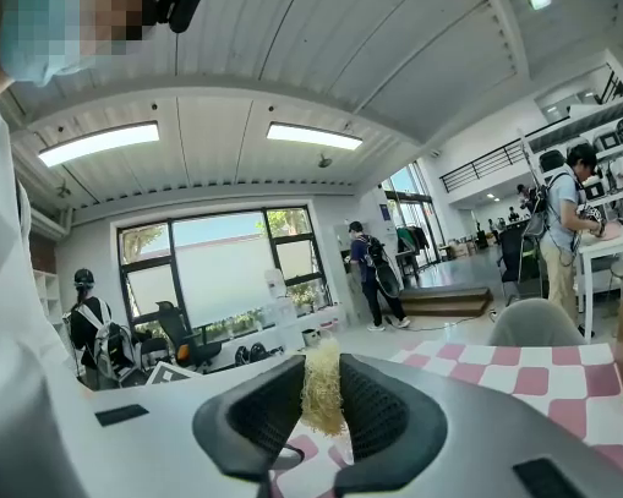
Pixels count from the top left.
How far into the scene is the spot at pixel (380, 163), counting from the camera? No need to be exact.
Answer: It's roughly 11 ft from the lens.
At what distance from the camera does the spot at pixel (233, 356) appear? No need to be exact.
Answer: The camera is 7 ft from the spot at pixel (233, 356).
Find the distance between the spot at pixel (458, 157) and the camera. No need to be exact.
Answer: Roughly 14 ft.
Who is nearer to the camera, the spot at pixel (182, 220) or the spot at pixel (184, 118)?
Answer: It's the spot at pixel (184, 118).
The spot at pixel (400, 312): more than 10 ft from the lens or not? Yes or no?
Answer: no
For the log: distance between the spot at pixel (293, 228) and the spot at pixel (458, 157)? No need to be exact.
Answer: Close to 17 ft.
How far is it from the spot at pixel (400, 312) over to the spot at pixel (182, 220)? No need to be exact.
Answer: Straight line: 13 ft.
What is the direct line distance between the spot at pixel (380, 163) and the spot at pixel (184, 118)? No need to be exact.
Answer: Approximately 11 ft.
